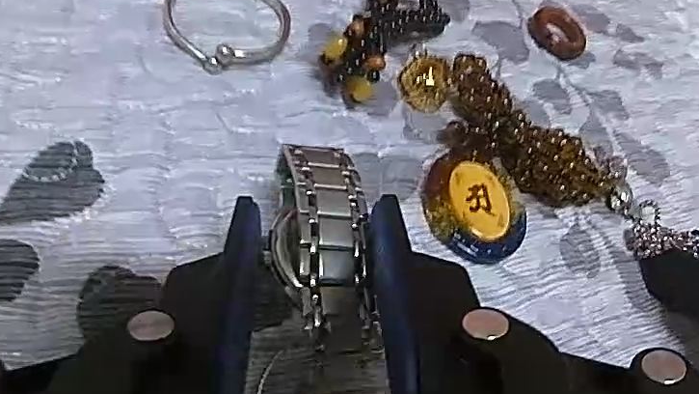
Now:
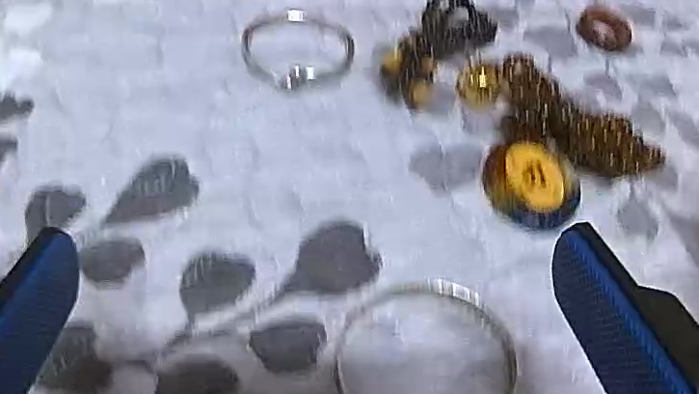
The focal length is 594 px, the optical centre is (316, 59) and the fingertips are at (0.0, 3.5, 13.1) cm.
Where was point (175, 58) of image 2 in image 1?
[87, 17]
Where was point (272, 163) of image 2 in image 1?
[188, 158]
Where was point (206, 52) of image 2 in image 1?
[123, 13]
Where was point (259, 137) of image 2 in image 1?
[175, 124]
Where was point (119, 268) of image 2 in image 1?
[7, 279]
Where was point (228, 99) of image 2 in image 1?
[143, 74]
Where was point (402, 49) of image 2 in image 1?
[347, 36]
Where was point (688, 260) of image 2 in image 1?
[628, 304]
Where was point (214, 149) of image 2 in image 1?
[122, 134]
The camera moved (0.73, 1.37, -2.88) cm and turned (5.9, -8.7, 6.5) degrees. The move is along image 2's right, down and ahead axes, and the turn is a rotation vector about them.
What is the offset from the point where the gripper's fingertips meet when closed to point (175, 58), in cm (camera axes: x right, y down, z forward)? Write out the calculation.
Match in image 1: (87, 17)
Lens distortion: small
With the camera's turn undone = (87, 17) rotated by (-5.9, 8.7, -6.5) degrees = (186, 99)
Shift in y = 99 − 58 = 41 px
Pixels from centre = 99 − 59 = 40 px
Depth = (focal length × move down − pixels from centre × move ahead) ÷ shift = (594 × 1.37 − 40 × (-2.88)) ÷ 41 = (813.78 − (-115.2)) ÷ 41 = 928.98 ÷ 41 = 22.7 cm
Right of the camera = (x − centre x) × depth ÷ focal length = (175 − 316) × 22.7 ÷ 594 = -5.4 cm
Down from the camera = (y − centre y) × depth ÷ focal length = (58 − 59) × 22.7 ÷ 594 = 0.0 cm
Offset = (right, down, depth) − fingertips = (-5.4, 0.0, 22.7) − (0.0, 3.5, 13.1) = (-5.4, -3.5, 9.6) cm
If I closed now, would that point be between the fingertips? no
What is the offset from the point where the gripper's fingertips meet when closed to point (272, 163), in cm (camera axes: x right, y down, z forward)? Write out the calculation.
Match in image 1: (188, 158)
Lens distortion: small
With the camera's turn undone = (188, 158) rotated by (-5.9, 8.7, -6.5) degrees = (294, 229)
Shift in y = 229 − 163 = 66 px
Pixels from centre = 229 − 59 = 170 px
Depth = (focal length × move down − pixels from centre × move ahead) ÷ shift = (594 × 1.37 − 170 × (-2.88)) ÷ 66 = (813.78 − (-489.6)) ÷ 66 = 1303.38 ÷ 66 = 19.7 cm
Right of the camera = (x − centre x) × depth ÷ focal length = (272 − 316) × 19.7 ÷ 594 = -1.5 cm
Down from the camera = (y − centre y) × depth ÷ focal length = (163 − 59) × 19.7 ÷ 594 = 3.4 cm
Offset = (right, down, depth) − fingertips = (-1.5, 3.4, 19.7) − (0.0, 3.5, 13.1) = (-1.5, -0.1, 6.6) cm
If I closed now, would that point be between the fingertips? no
